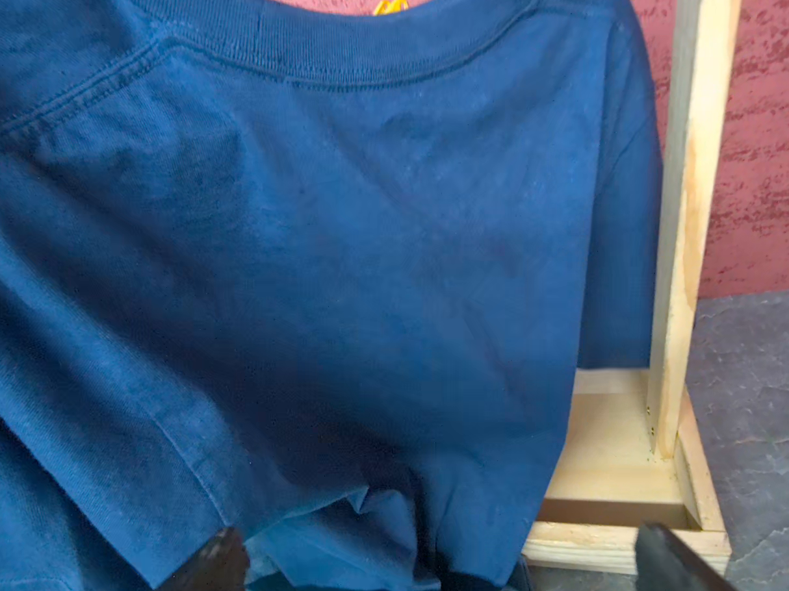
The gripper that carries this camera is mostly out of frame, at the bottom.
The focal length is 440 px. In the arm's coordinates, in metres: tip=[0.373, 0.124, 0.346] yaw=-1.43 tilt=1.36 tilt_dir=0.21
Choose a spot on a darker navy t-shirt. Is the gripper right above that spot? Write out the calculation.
Darker navy t-shirt: pixel (236, 254)
Where the gripper would land: below the picture
Gap right in the picture ≈ -0.127 m
Gap up in the picture ≈ 0.174 m
Picture right, in the arm's axes = (cos(yaw), sin(yaw)) = (cos(-1.43), sin(-1.43)) = (0.140, -0.990)
Picture up, in the arm's axes = (-sin(yaw), cos(yaw)) = (0.990, 0.140)
Move = gap right · picture right + gap up · picture up = -0.127 · (0.140, -0.990) + 0.174 · (0.990, 0.140) = (0.154, 0.150) m
New position = tip + move = (0.373, 0.124) + (0.154, 0.150) = (0.527, 0.274) m
Distance to move = √(0.154² + 0.150²) = 0.215 m
Lined up (within 0.02 m)? 0.215 ≥ 0.02, so no
